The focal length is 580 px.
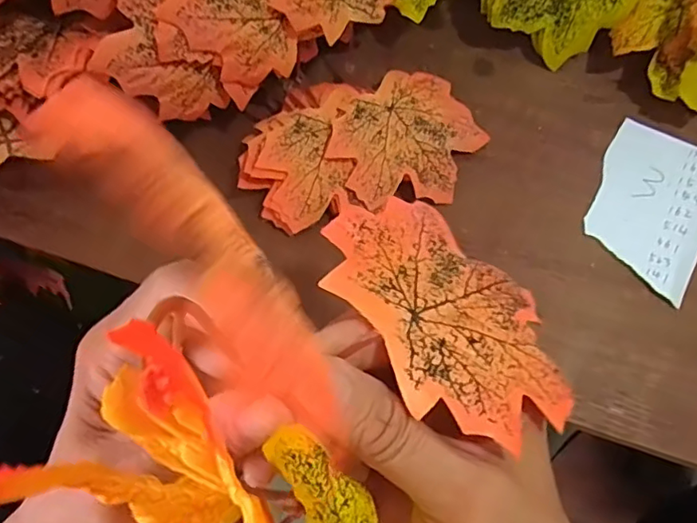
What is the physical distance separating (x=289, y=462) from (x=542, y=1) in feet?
1.024

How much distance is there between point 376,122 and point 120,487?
0.244 metres

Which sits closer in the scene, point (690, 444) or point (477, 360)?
point (477, 360)

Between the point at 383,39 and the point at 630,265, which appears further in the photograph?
the point at 383,39

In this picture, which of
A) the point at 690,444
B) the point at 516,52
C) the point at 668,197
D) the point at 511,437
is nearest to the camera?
the point at 511,437

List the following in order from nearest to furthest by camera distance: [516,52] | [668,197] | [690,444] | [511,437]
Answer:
1. [511,437]
2. [690,444]
3. [668,197]
4. [516,52]

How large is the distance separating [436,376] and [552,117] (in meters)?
0.253

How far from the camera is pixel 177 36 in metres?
0.288

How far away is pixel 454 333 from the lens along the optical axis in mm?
171

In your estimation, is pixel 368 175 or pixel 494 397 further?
pixel 368 175

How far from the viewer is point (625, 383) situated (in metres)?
0.305

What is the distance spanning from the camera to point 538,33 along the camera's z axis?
1.151 ft

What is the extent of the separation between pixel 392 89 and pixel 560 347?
0.173 metres

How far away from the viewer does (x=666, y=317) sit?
0.317 meters

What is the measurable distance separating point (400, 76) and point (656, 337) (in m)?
0.205

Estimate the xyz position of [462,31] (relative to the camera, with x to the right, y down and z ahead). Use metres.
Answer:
(0.074, -0.150, 0.375)

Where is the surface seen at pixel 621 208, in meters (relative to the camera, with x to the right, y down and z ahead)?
(0.158, -0.031, 0.334)

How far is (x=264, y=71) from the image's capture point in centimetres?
30.9

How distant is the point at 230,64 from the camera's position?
299mm

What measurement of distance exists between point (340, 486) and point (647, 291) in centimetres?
23.8

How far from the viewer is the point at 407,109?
13.14 inches

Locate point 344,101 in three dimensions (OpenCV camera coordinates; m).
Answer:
(-0.002, -0.091, 0.329)

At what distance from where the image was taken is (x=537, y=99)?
361 mm
